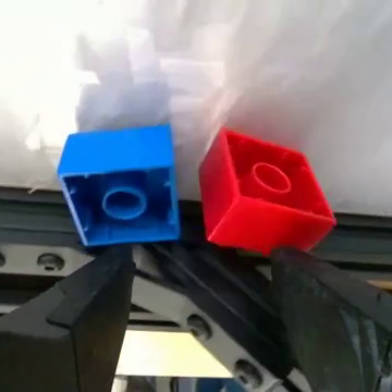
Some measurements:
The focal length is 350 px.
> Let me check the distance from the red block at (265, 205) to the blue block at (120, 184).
37 mm
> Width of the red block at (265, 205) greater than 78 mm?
no
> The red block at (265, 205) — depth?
84 mm.
